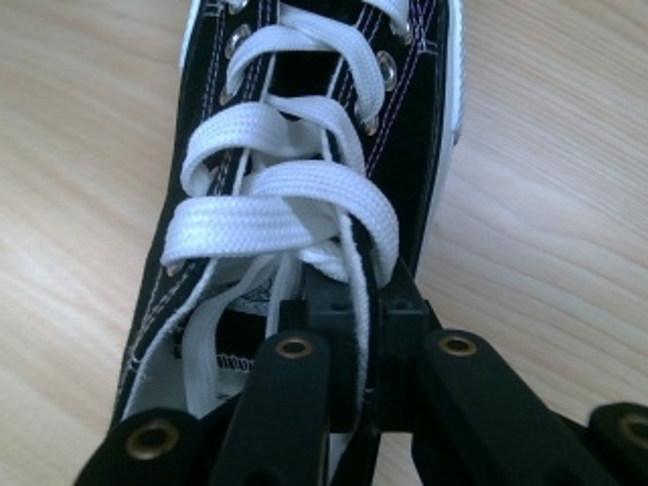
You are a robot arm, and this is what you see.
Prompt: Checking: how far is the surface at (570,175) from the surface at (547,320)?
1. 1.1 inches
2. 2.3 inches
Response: 2. 2.3 inches

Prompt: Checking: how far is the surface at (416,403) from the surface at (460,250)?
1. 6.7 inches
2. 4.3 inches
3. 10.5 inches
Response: 2. 4.3 inches

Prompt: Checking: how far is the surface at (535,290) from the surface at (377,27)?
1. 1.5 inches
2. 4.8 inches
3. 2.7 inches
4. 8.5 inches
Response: 2. 4.8 inches

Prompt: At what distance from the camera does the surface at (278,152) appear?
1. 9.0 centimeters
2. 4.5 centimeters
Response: 1. 9.0 centimeters

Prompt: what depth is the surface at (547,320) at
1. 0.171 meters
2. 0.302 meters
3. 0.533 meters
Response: 1. 0.171 meters

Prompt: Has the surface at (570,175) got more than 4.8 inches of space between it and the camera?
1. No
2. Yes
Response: 2. Yes

